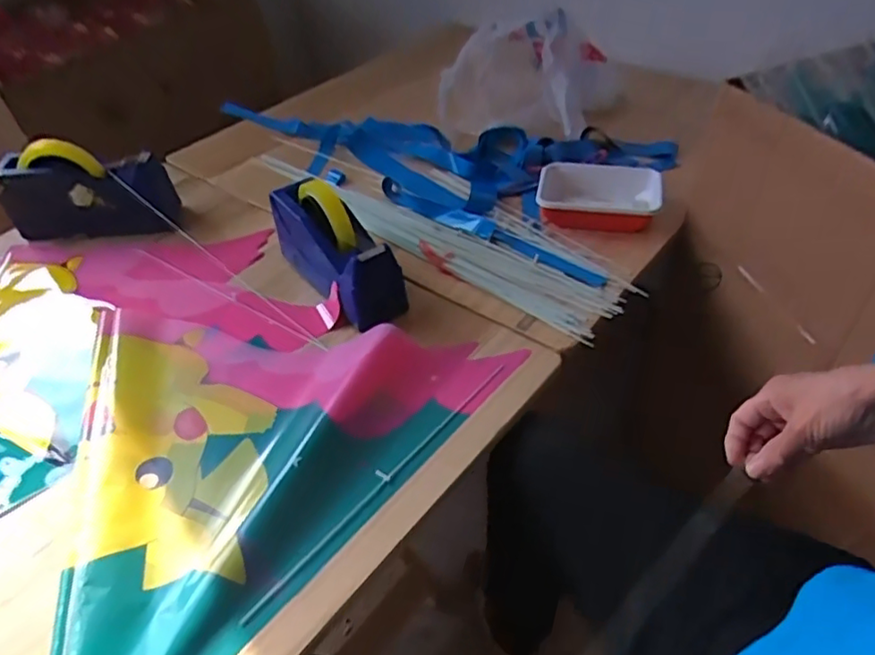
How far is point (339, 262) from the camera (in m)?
0.716
